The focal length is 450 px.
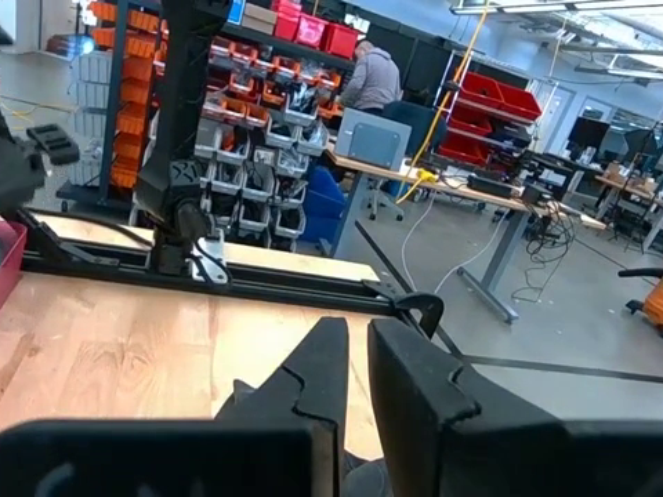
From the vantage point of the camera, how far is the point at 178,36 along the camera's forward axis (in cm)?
48.3

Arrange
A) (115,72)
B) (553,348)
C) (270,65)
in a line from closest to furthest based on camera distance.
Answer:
(270,65) → (115,72) → (553,348)

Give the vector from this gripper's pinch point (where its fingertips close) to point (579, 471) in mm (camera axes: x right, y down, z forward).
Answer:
(14, -1, -73)

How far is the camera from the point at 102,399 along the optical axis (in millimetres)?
417

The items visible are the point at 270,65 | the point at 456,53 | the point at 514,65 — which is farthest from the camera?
the point at 514,65

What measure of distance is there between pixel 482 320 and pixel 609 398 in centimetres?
75.6

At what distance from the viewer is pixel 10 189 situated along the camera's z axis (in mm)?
389

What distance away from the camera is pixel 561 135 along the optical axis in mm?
5210

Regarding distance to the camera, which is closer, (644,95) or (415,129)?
(415,129)

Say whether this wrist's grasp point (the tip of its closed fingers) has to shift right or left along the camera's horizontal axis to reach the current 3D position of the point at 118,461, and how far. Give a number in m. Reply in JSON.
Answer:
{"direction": "left", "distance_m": 0.023}

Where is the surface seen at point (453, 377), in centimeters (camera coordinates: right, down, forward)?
(1.9, 2.0, 7.1)

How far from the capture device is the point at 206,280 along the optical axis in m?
0.632

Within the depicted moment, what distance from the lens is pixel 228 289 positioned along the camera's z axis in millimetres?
643

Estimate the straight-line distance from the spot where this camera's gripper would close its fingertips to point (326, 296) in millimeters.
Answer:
595

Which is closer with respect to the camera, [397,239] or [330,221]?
[330,221]

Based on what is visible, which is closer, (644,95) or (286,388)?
(286,388)

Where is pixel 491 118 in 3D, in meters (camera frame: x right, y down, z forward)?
(1.656, -1.361, 4.719)

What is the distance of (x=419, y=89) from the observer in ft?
15.261

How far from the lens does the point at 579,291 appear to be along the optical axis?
3862mm

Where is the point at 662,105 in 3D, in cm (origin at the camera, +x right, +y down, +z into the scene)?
(377.1, -163.4, 522.3)

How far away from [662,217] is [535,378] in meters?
3.723

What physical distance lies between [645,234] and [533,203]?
3575mm

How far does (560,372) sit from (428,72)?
329.7cm

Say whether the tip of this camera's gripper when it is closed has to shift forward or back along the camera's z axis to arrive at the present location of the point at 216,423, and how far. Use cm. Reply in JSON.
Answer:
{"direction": "back", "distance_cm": 7.4}

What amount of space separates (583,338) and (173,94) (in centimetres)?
320.5

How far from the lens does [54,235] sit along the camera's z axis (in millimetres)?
564

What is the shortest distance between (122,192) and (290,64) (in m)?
1.239
